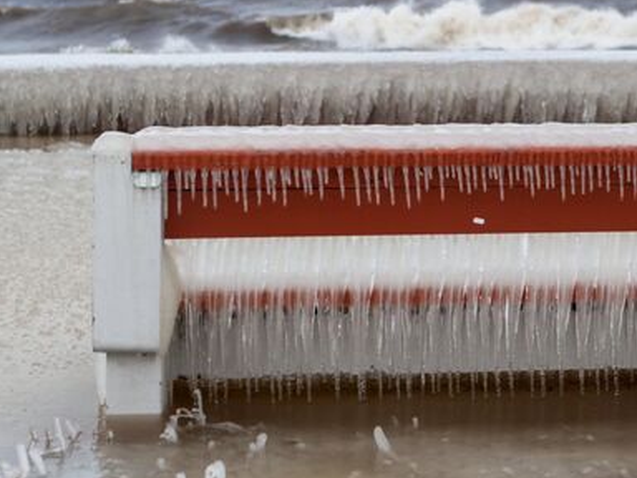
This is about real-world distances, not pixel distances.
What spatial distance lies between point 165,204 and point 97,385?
753 millimetres

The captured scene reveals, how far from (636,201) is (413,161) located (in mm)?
720

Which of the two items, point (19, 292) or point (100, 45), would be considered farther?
point (100, 45)

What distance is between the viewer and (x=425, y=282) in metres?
4.34

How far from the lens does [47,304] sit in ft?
18.4

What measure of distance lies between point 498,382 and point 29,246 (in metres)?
2.98

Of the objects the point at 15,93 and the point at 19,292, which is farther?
the point at 15,93

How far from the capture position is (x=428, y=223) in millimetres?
4121

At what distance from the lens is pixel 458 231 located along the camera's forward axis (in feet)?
13.5

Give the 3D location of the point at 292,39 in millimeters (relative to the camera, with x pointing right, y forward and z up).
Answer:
(-482, 26121, 3779)

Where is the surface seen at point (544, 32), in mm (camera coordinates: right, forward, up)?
(4215, 25474, 3848)

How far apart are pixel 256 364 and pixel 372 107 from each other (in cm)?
680

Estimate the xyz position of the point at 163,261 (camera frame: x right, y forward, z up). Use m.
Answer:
(-0.45, 4.08, -0.07)

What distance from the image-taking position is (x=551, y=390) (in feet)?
14.8

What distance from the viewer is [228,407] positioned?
4.36 metres

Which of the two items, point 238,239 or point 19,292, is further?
point 19,292

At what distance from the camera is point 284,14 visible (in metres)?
28.9

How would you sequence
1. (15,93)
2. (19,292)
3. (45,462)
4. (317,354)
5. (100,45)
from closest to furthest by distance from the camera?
(45,462) → (317,354) → (19,292) → (15,93) → (100,45)

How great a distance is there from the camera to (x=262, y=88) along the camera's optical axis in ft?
36.9

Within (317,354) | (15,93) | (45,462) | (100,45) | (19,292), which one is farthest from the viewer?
(100,45)

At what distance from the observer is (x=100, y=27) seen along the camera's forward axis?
26.7m

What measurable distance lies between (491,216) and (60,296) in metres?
2.27

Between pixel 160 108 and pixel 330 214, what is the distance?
24.0ft
